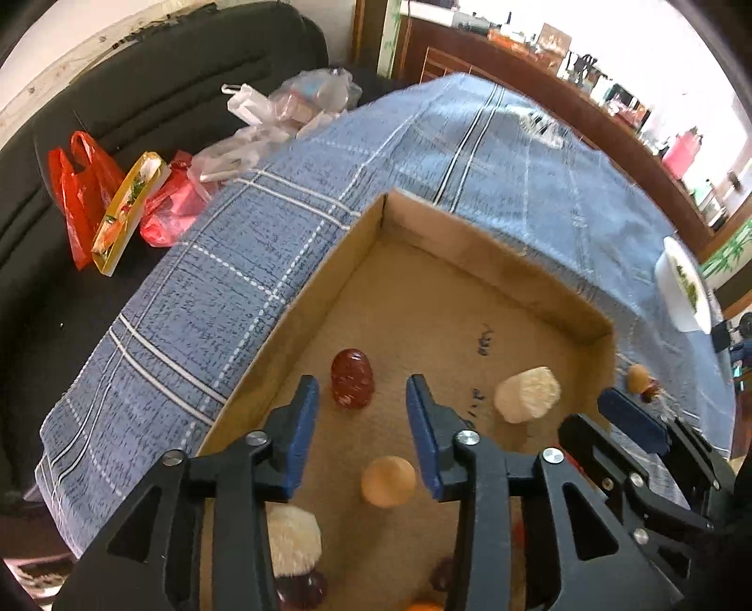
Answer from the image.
Camera directions only: what left/right, up/down and forward/back move takes the tan ball seen at [388, 481] to the cardboard box seen at [494, 263]? Use centimetres. right: 7.9, then up: 11.0, then forward: 6.7
Pretend the robot grabs the cardboard box seen at [494, 263] and brings it to the red date. Does the gripper carry it left or right in the frame? left
To bring the red date over to the cardboard box seen at [494, 263], does the robot need to move it down or up in the image? up
Is the red date too wide for gripper fingers that max out at 4 cm? Answer yes or no. No.
